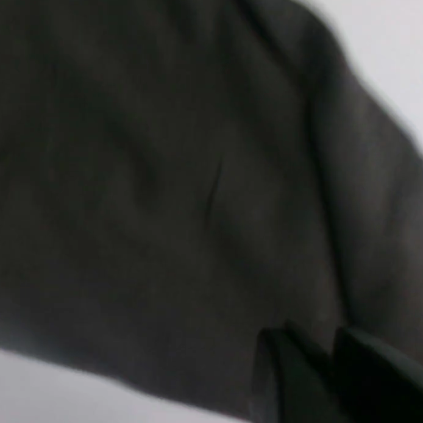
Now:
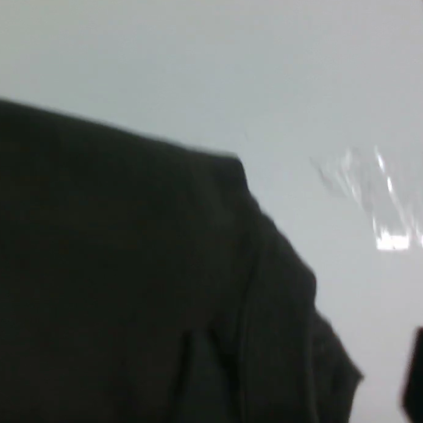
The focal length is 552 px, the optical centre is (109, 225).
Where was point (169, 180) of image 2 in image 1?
out of view
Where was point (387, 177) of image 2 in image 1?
out of view
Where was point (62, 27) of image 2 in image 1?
out of view
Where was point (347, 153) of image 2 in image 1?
out of view
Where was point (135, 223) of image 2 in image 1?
out of view
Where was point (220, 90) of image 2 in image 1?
out of view
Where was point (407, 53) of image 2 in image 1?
out of view
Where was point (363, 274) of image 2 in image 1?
out of view
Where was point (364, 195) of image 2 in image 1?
out of view
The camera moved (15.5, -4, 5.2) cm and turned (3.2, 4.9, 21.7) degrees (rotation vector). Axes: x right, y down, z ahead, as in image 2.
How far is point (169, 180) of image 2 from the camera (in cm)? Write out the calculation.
Same point in image 1: out of view, so can't triangulate
Depth: about 21.2 cm
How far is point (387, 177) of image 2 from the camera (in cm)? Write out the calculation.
Same point in image 1: out of view, so can't triangulate
Depth: about 22.5 cm
